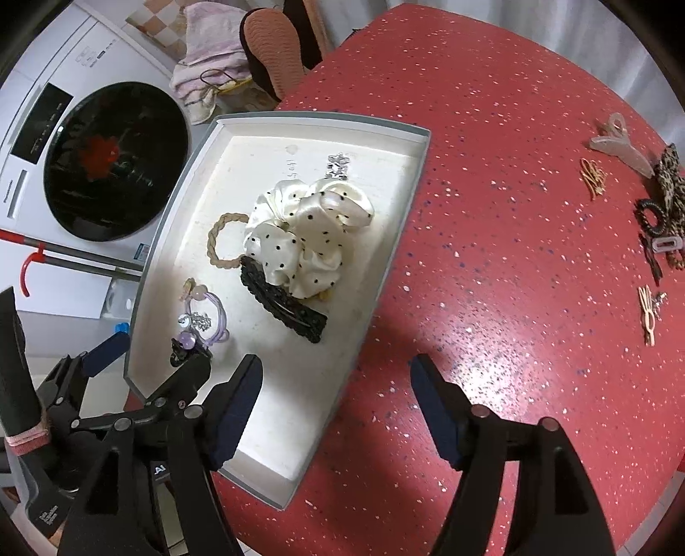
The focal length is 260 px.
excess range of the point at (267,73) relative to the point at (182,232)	136 mm.
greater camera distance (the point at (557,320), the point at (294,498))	The point at (294,498).
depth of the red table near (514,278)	154 mm.
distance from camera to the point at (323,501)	169 mm.
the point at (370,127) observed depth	168 mm.
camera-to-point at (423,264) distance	174 mm.
